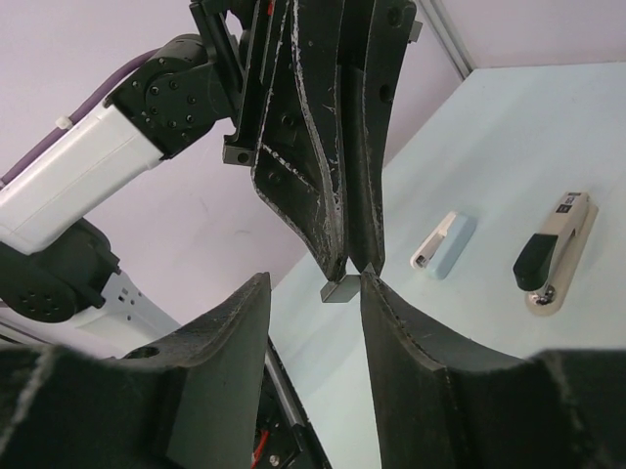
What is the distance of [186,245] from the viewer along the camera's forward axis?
30.32 inches

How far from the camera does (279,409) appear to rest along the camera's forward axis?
58.0cm

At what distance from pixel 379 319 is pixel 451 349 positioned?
3.1 centimetres

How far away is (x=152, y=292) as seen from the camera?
777 millimetres

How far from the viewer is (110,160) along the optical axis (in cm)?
29.8

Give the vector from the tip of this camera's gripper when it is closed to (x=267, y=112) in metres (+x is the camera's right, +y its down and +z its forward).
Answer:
(-0.021, -0.073, 0.024)

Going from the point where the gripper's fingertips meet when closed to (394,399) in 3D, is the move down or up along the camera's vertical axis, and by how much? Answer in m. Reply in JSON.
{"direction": "down", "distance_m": 0.019}

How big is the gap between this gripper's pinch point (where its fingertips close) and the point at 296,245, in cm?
71.6

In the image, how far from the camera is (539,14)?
0.609 metres

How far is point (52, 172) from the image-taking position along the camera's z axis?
0.298 m

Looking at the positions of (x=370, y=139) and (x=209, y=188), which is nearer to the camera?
(x=370, y=139)

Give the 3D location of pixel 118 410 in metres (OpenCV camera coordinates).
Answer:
(-0.023, 0.020, 0.044)

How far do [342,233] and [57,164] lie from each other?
268mm

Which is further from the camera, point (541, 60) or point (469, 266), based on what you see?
point (541, 60)

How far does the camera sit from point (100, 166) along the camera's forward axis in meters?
0.300

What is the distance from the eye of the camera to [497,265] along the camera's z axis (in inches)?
19.51

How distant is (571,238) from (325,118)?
0.405m

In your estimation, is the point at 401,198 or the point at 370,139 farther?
the point at 401,198

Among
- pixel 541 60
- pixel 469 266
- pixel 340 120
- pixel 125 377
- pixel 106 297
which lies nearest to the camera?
pixel 125 377

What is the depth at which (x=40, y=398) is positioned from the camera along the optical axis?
0.107 feet

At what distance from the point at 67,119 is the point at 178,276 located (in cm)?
52.6

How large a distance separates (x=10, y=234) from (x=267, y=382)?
1.425ft

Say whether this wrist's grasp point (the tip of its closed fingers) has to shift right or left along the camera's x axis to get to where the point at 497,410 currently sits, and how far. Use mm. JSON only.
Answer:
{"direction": "right", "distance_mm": 22}

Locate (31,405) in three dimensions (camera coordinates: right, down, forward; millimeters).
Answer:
(-24, 14, 32)

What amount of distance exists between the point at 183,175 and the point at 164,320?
338 mm

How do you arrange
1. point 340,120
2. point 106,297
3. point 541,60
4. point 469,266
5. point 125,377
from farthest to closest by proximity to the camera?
point 541,60 > point 469,266 > point 106,297 > point 340,120 > point 125,377

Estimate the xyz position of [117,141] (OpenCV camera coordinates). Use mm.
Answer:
(-152, -73, 289)
